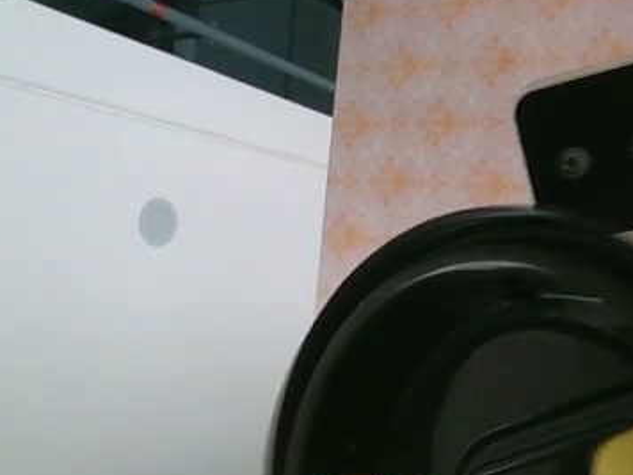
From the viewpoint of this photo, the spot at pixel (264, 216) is 2.43 m away.
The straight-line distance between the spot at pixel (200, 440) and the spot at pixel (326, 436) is 2.22 m.
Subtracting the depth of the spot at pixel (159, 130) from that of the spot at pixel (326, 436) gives -1.93 m.
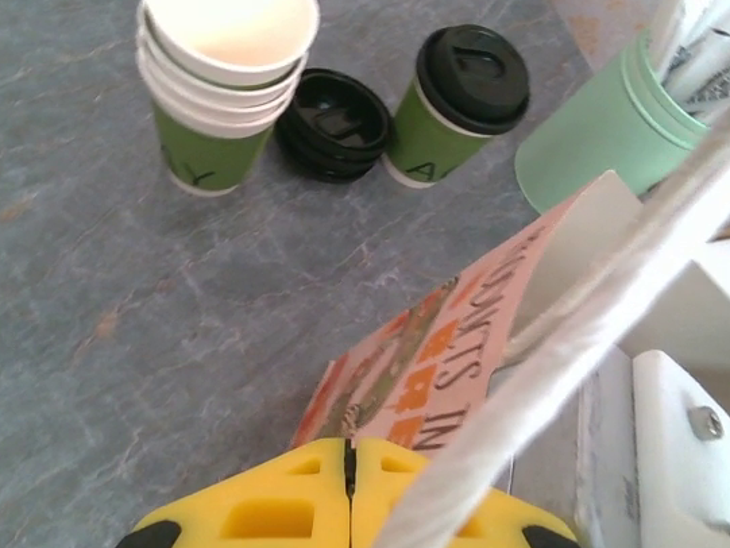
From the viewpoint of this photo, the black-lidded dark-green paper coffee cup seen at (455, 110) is 0.36 m away.
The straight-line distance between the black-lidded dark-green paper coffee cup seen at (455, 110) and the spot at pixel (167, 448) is 0.29 m.
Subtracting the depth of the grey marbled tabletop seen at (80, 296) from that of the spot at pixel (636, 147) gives 0.07 m.
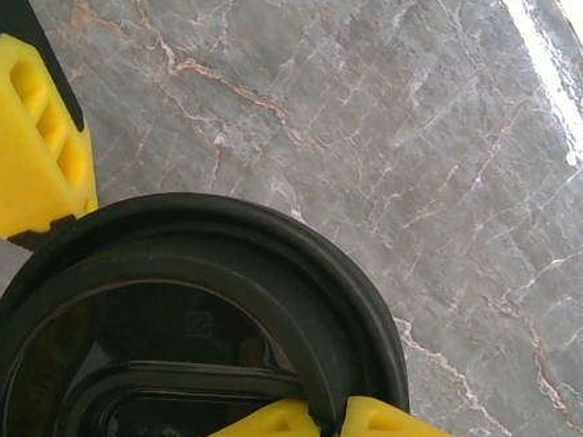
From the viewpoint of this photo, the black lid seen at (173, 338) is 0.10 m away.
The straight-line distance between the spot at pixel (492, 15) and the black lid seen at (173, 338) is 0.17 m.
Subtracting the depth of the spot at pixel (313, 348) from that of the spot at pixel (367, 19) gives 0.12 m.
